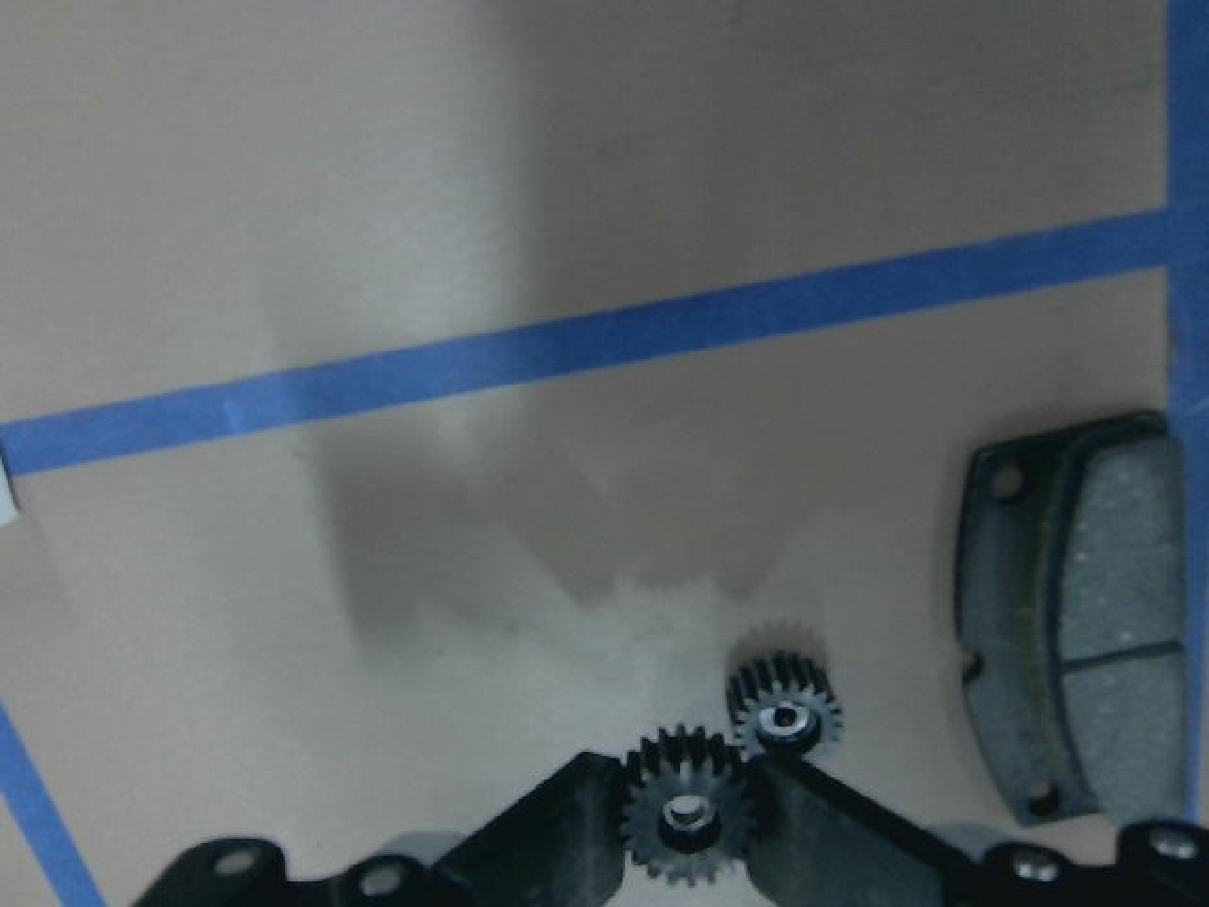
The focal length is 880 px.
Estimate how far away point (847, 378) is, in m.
0.156
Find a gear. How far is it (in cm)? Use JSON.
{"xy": [682, 766], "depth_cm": 13.6}
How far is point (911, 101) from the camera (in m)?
0.140
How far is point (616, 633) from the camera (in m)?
0.173
